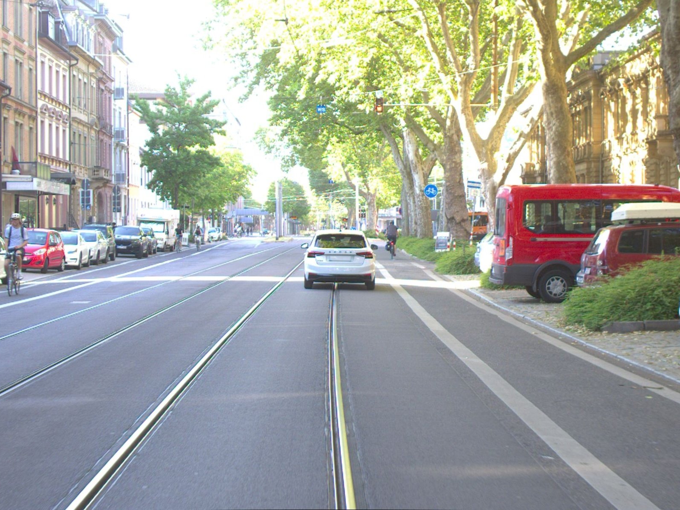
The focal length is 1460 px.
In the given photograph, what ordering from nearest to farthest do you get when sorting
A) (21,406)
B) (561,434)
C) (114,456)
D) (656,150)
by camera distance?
(114,456), (561,434), (21,406), (656,150)

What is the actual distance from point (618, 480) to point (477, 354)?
8.79m

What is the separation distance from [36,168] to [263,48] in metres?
16.2

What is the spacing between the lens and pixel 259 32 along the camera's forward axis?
6561 cm

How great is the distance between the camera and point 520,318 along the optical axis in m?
25.8

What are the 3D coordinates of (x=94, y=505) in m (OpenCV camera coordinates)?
(-1.36, 1.38, 8.07)

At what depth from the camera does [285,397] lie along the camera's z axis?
42.4 feet

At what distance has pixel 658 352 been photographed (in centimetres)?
1900

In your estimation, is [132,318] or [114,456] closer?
[114,456]

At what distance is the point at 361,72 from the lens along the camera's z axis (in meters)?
59.8

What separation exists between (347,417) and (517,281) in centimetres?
1897

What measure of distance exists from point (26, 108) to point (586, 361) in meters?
61.7

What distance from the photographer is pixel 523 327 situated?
23.5 meters

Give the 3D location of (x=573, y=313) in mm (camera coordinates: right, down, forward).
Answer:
(4271, 1070, 26675)

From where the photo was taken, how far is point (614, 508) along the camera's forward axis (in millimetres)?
8131

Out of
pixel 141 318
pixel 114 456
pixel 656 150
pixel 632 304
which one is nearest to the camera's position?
pixel 114 456

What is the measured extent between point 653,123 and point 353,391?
211ft

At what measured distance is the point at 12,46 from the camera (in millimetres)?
72137

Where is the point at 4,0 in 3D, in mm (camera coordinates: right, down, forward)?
(-16580, -12520, 71807)

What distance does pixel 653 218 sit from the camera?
26.2 meters

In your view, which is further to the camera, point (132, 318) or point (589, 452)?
point (132, 318)

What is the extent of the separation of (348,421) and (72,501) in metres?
3.84

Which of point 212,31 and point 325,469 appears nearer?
point 325,469
